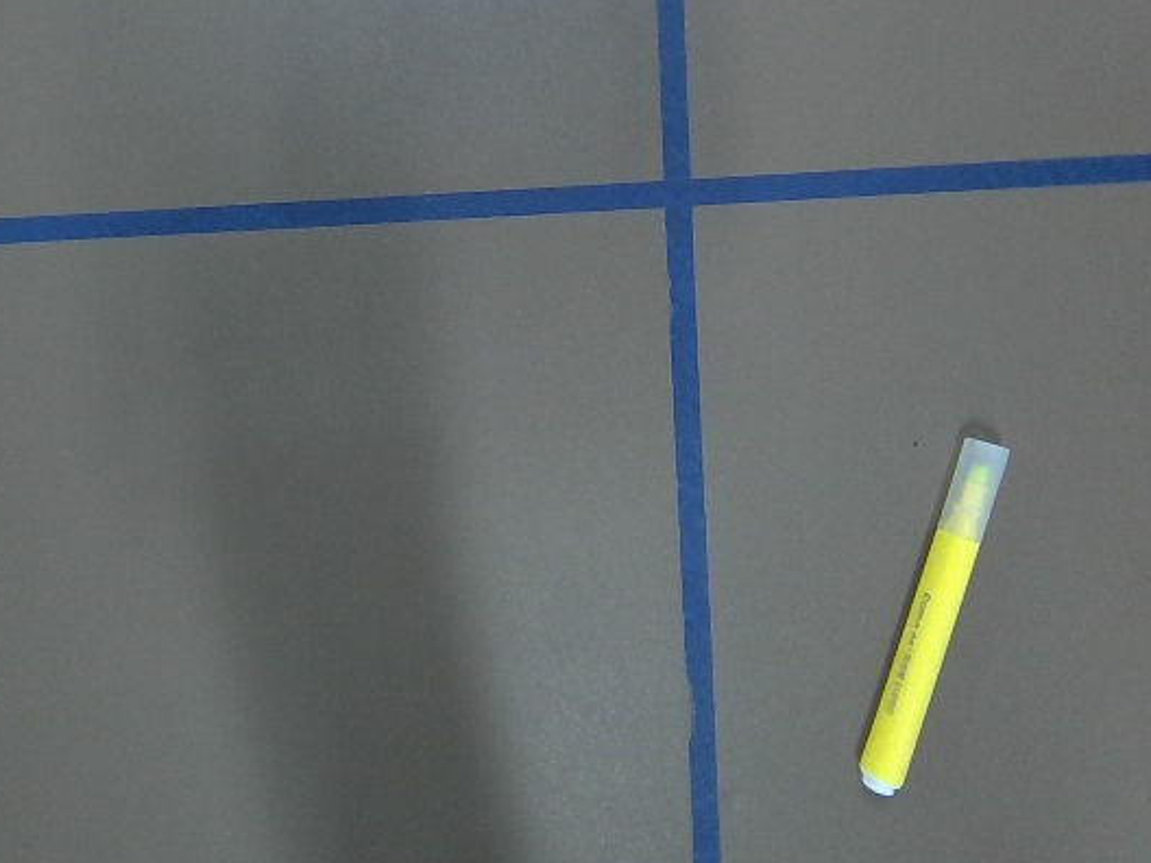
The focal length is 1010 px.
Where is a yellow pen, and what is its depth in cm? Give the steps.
Location: (936, 620)
Edges: (876, 791), (987, 440)
Size in the image = sqrt((987 - 876)**2 + (791 - 440)**2) = 368 px
Physical size ~ 13.3 cm
Distance = focal length * physical size / size in the image = 1010 * 13.3 / 368 = 36.5 cm
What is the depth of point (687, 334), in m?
0.377
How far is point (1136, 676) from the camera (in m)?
0.368
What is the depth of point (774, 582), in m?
0.376
